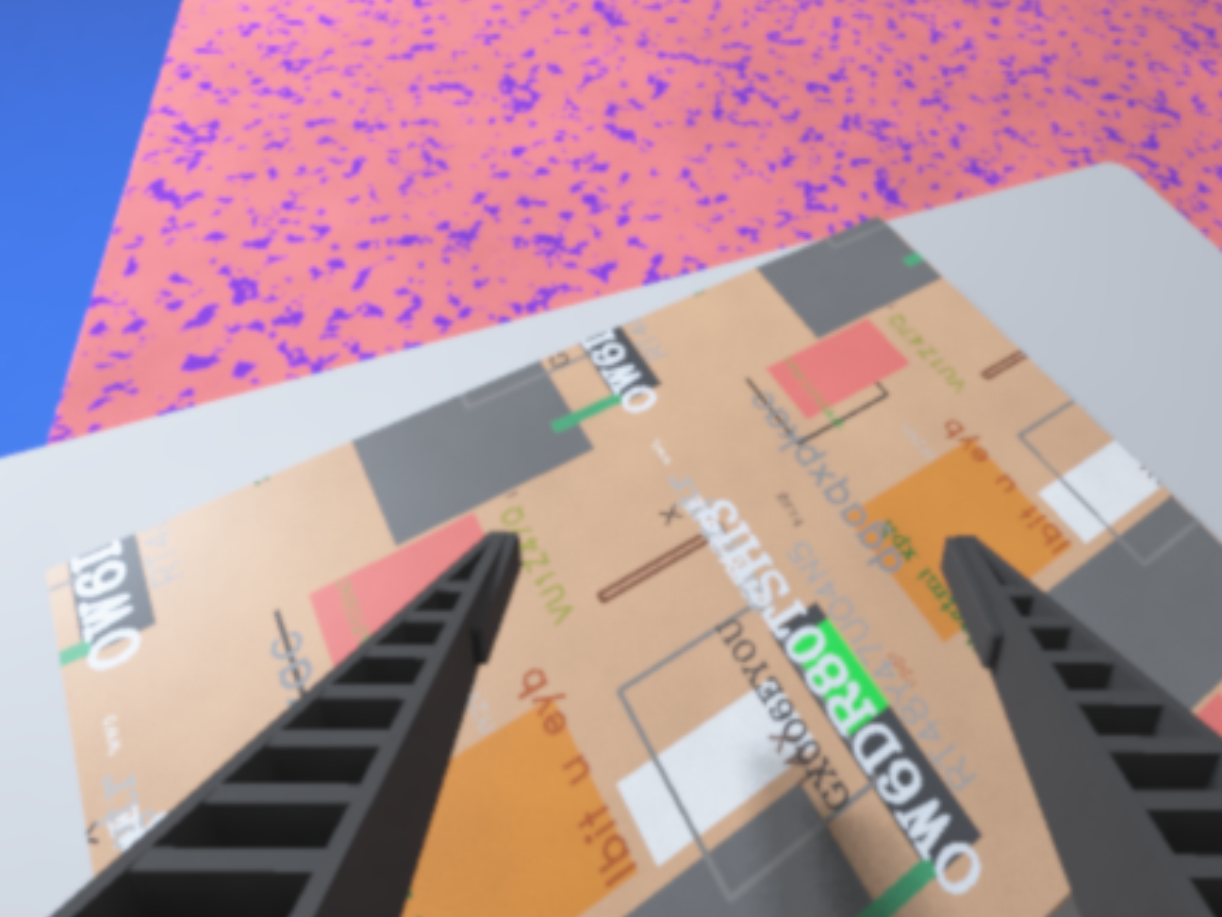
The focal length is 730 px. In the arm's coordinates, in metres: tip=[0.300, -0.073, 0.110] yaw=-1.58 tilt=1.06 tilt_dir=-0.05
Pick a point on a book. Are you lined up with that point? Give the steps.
Book: pixel (691, 626)
Going straight down, the gripper lands at: (709, 628)
Error right in the picture ≈ -0.004 m
Error up in the picture ≈ 0.000 m
Picture right, in the arm's axes = (cos(yaw), sin(yaw)) = (cos(-1.58), sin(-1.58)) = (-0.009, -1.000)
Picture up, in the arm's axes = (-sin(yaw), cos(yaw)) = (1.000, -0.009)
Move = error right × picture right + error up × picture up = -0.004 × (-0.009, -1.000) + 0.000 × (1.000, -0.009) = (0.000, 0.004) m
Goal = tip + move = (0.300, -0.073) + (0.000, 0.004) = (0.300, -0.069) m
Distance to move = √(0.000² + 0.004²) = 0.004 m
Lined up (within 0.02 m)? 0.004 < 0.02, so yes
